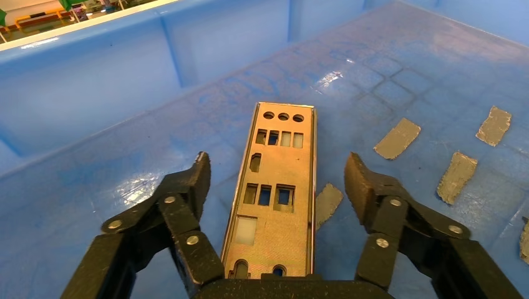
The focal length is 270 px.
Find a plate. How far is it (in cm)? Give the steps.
Position in the image: (273, 218)
Endpoints: (236, 189), (315, 192)
Size in pixels = √((315 − 236)² + (192 − 189)²) = 79 px
Actual size ≈ 4.9 cm
Distance = focal length × actual size / size in pixels = 270 × 4.9 / 79 = 16.7 cm
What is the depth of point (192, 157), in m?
0.196
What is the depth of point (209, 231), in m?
0.163
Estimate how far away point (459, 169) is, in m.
0.187
